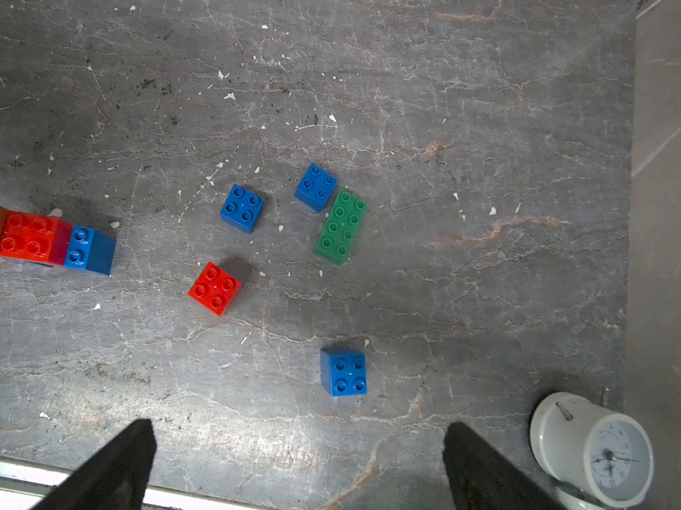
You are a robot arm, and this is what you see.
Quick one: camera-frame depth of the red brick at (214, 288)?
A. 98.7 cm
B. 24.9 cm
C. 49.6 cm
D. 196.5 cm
B. 24.9 cm
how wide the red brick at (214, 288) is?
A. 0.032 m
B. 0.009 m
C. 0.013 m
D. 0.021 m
A. 0.032 m
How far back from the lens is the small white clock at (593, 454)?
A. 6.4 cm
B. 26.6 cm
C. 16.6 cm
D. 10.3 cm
B. 26.6 cm
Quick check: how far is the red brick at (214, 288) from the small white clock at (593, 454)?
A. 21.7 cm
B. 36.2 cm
B. 36.2 cm
